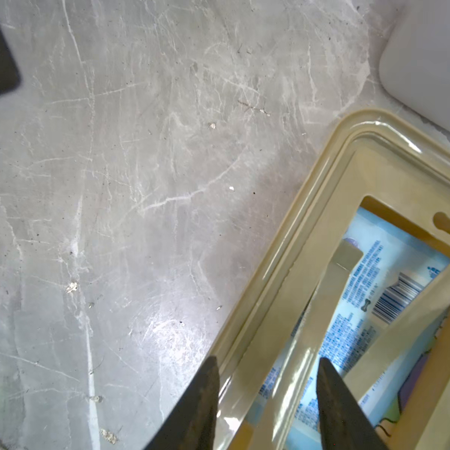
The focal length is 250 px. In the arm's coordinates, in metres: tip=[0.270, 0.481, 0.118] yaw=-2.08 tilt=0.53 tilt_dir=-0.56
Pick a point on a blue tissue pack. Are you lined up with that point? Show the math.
Blue tissue pack: at (374, 280)
Going straight down, the gripper lands at: (262, 345)
Error right in the image ≈ 0.061 m
Error up in the image ≈ 0.026 m
Image right, in the arm's axes = (cos(yaw), sin(yaw)) = (cos(-2.08), sin(-2.08)) = (-0.487, -0.873)
Image up, in the arm's axes = (-sin(yaw), cos(yaw)) = (0.873, -0.487)
Move = error right × image right + error up × image up = 0.061 × (-0.487, -0.873) + 0.026 × (0.873, -0.487) = (-0.007, -0.066) m
Target = tip + move = (0.270, 0.481) + (-0.007, -0.066) = (0.263, 0.415) m
Length of the move = √((-0.007)² + (-0.066)²) = 0.066 m
Lined up (within 0.02 m)? 0.066 ≥ 0.02, so no
